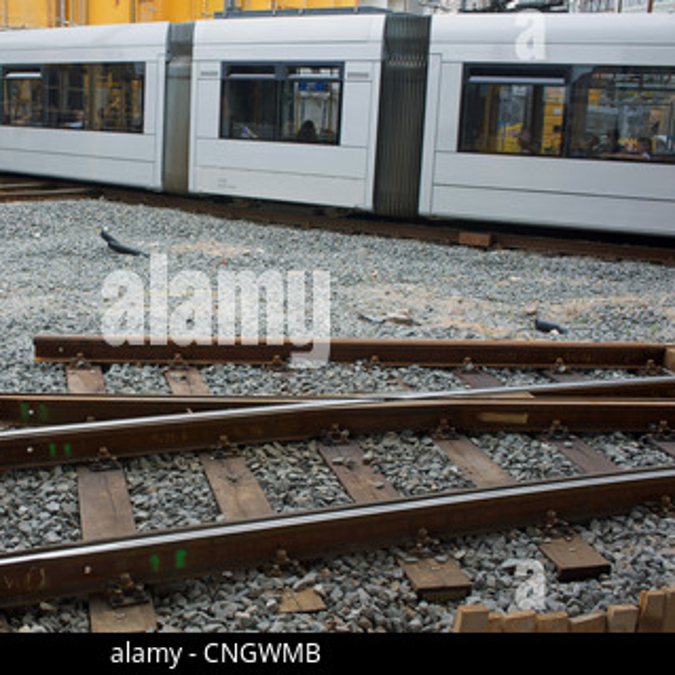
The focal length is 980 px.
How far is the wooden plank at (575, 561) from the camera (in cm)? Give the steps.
Opposite edges: (548, 560), (608, 560)
Real span: about 27.4 cm
Apparent span = 608 - 548 = 60 px
Depth = focal length * real span / apparent span = 980 * 27.4 / 60 = 447.5 cm
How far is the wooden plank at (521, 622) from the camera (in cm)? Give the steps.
Opposite edges: (502, 622), (535, 621)
Real span: about 11.4 cm
Apparent span = sqrt((535 - 502)^2 + (622 - 621)^2) = 33 px
Depth = focal length * real span / apparent span = 980 * 11.4 / 33 = 338.5 cm
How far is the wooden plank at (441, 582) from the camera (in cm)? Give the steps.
Opposite edges: (408, 579), (470, 580)
Real span: about 27.1 cm
Apparent span = sqrt((470 - 408)^2 + (580 - 579)^2) = 62 px
Depth = focal length * real span / apparent span = 980 * 27.1 / 62 = 428.4 cm
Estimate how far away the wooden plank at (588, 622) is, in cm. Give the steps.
Opposite edges: (570, 622), (606, 622)
Real span: about 12.4 cm
Apparent span = 606 - 570 = 36 px
Depth = focal length * real span / apparent span = 980 * 12.4 / 36 = 337.6 cm
